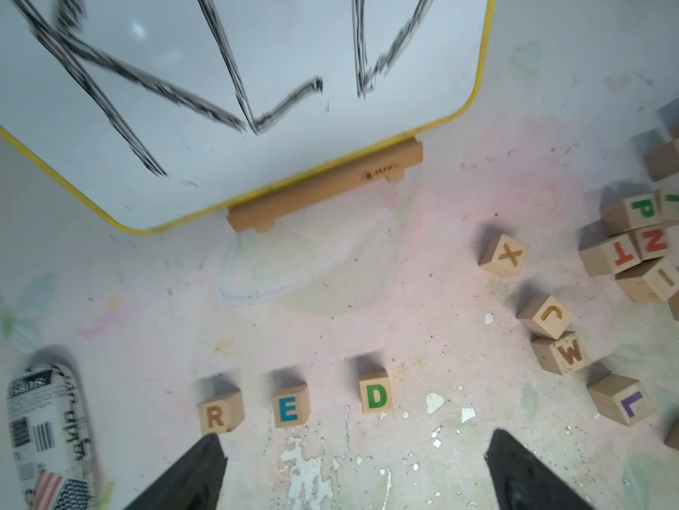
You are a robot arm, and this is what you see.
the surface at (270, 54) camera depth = 8.0 in
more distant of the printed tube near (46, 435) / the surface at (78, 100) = the printed tube near (46, 435)
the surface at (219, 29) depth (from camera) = 7.5 in
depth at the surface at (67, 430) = 11.3 in
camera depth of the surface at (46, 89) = 7.5 in
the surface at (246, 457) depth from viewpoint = 11.4 in
